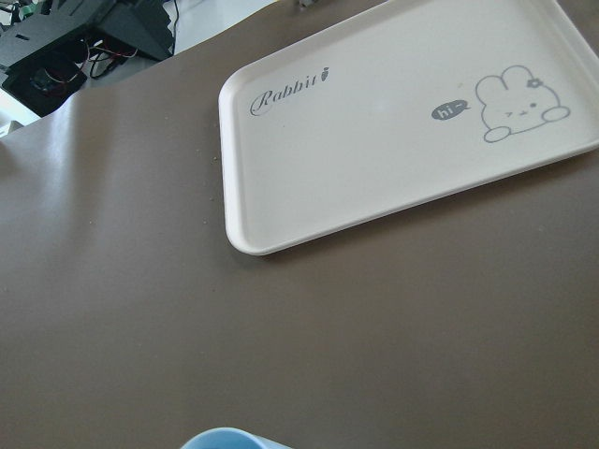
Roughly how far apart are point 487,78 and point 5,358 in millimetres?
515

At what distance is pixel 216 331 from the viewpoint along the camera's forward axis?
349 millimetres

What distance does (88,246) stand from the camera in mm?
447

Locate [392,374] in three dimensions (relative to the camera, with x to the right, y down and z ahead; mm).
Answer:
(61, 100, 286)

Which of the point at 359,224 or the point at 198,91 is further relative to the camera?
the point at 198,91

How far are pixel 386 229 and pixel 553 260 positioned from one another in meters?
0.112

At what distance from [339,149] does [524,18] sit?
0.620 feet

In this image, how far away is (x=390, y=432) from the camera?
271mm

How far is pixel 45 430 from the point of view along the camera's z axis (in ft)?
1.211

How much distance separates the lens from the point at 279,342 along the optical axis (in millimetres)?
324

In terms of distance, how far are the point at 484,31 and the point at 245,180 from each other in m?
0.247

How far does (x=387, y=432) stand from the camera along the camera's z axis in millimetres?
272

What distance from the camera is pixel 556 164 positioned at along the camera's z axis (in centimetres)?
30.4

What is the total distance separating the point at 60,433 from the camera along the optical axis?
36.3 centimetres

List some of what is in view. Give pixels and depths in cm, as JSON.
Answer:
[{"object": "tray", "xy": [393, 140], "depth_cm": 36.1}]

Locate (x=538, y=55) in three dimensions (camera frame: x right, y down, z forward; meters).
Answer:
(0.189, -0.133, 0.343)

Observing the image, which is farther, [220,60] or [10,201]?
[10,201]

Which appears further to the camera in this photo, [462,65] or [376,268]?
[462,65]
